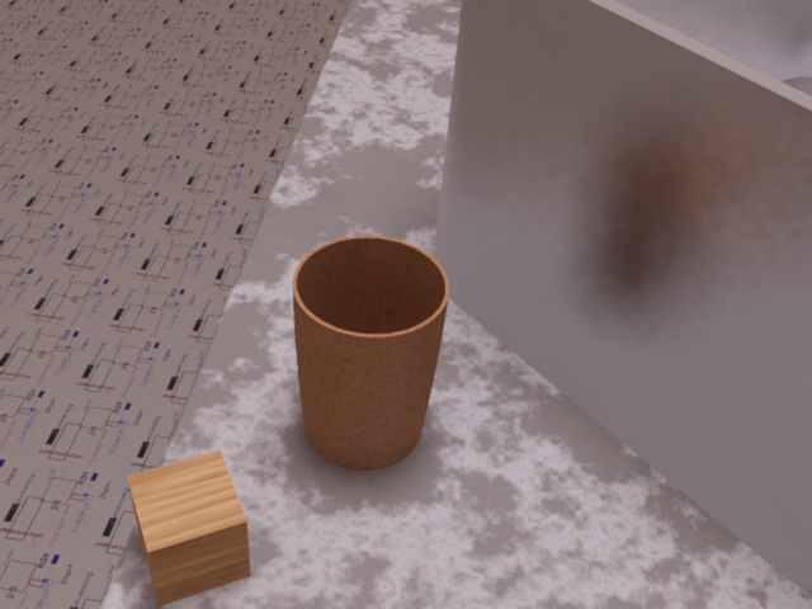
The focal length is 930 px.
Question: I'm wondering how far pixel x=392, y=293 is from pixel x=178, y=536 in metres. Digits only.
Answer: 0.123

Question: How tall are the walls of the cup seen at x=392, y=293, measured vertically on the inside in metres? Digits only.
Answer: 0.070

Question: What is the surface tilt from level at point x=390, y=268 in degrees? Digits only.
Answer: 89

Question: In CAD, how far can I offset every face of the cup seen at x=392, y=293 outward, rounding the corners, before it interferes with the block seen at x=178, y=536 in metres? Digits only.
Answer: 0.039

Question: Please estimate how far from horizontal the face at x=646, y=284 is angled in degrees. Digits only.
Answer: 90

